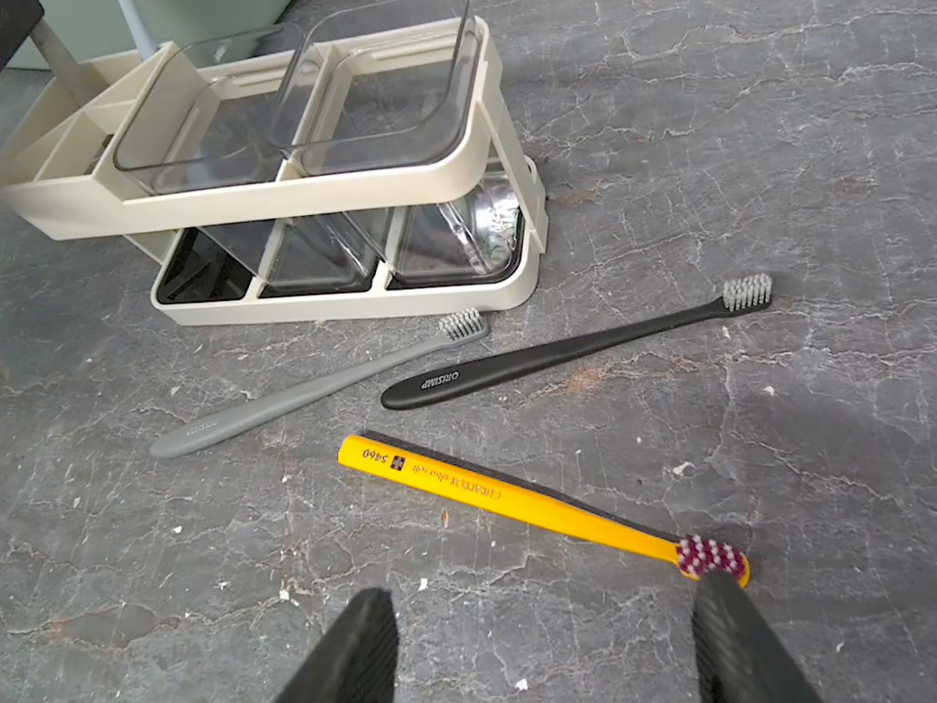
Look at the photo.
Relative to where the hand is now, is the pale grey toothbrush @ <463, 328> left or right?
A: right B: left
B
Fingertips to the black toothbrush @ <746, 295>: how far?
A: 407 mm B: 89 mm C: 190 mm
C
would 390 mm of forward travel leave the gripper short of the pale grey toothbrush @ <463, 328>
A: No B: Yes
A
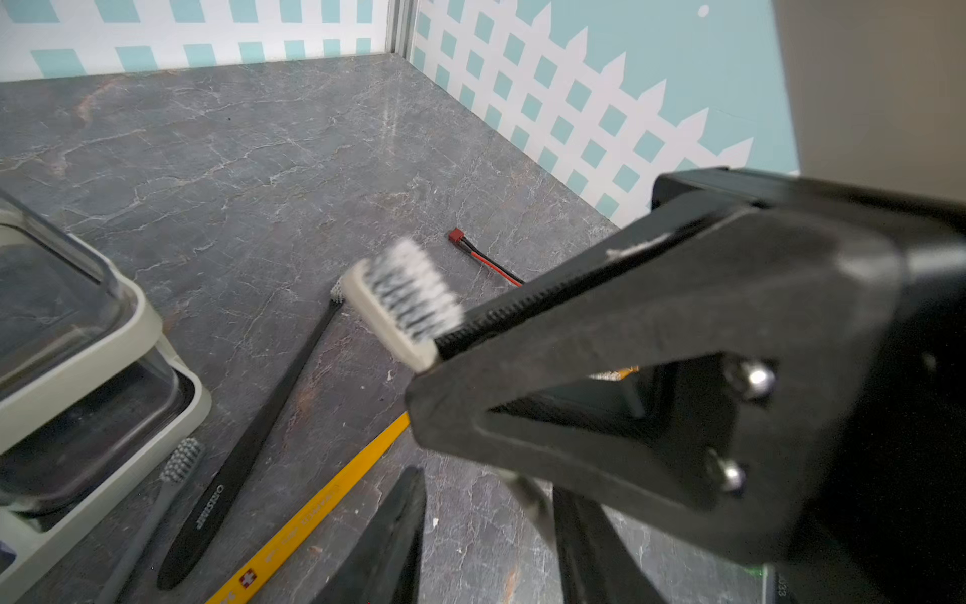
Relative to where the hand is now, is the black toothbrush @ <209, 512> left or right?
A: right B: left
B
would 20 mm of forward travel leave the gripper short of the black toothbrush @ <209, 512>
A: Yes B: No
A
